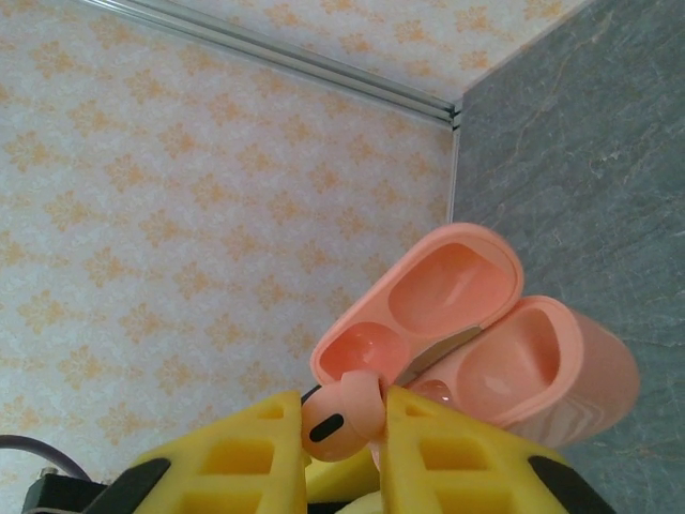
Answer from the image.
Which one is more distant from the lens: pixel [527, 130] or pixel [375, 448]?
pixel [527, 130]

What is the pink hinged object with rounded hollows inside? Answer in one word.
Case

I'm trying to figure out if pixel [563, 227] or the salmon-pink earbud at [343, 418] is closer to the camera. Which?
salmon-pink earbud at [343, 418]

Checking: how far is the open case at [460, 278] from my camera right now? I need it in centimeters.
8.7

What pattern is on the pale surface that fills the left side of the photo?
Yellow-orange flowers

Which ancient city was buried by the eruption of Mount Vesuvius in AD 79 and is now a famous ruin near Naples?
The city was Pompeii.

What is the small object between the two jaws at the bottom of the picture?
A wireless earbud

